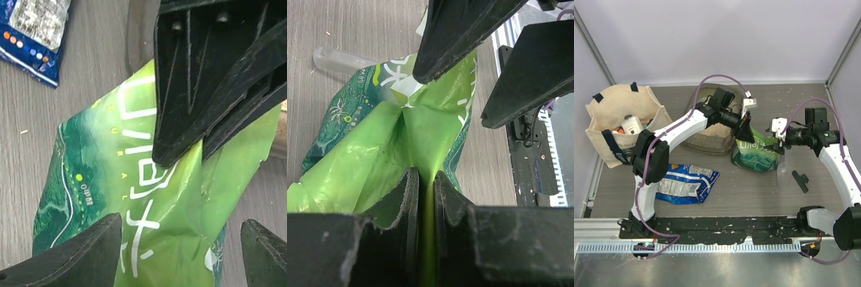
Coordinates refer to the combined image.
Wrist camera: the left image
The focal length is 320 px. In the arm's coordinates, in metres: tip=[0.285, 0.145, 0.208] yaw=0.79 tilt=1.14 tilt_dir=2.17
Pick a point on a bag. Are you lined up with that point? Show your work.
Bag: at (160, 203)
Spot straight below the gripper: (172, 226)
Error right in the image: about -0.005 m
Error up in the image: about 0.012 m
Image right, in the arm's axes = (cos(yaw), sin(yaw)) = (cos(0.79), sin(0.79)) = (0.704, 0.710)
Image up, in the arm's axes = (-sin(yaw), cos(yaw)) = (-0.710, 0.704)
Move = error right * image right + error up * image up = -0.005 * (0.704, 0.710) + 0.012 * (-0.710, 0.704) = (-0.012, 0.005) m
Goal = tip + move = (0.285, 0.145) + (-0.012, 0.005) = (0.273, 0.150) m
Length of the move = sqrt((-0.012)^2 + 0.005^2) = 0.013 m
Lined up (within 0.02 m)? 0.013 < 0.02, so yes
